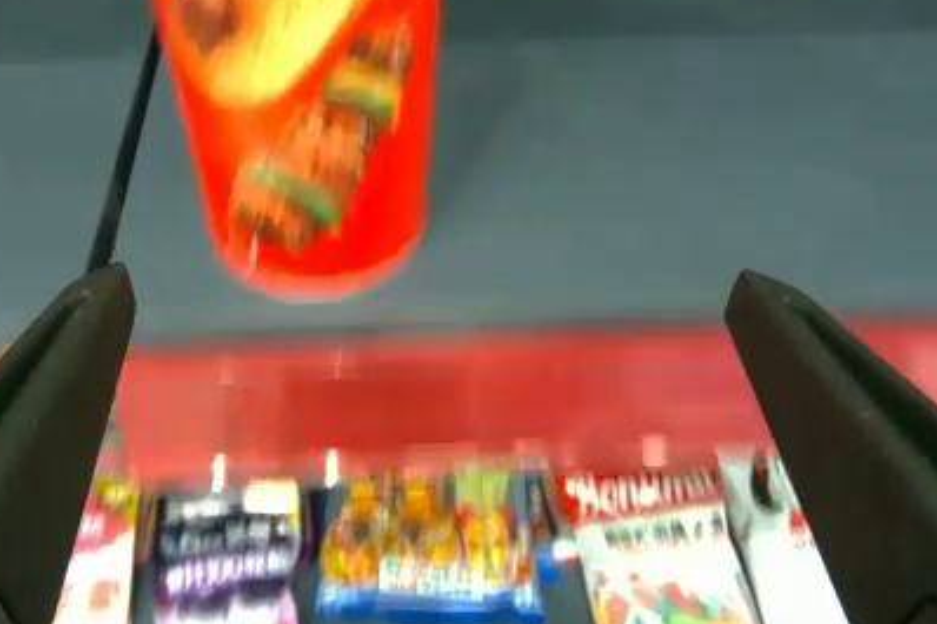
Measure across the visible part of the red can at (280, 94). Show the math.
True size ≈ 6.0 cm
Opposite edges: (180, 94), (434, 94)
Size in pixels = 434 − 180 = 254 px
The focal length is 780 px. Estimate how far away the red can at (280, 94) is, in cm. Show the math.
Distance from the camera = focal length × true size / size in pixels = 780 × 6.0 / 254 = 18.4 cm
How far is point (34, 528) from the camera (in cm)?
9.1
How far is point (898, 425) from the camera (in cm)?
9.3
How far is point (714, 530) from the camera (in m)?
0.555
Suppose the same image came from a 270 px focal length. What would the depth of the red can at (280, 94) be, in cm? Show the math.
Distance from the camera = focal length × true size / size in pixels = 270 × 6.0 / 254 = 6.4 cm
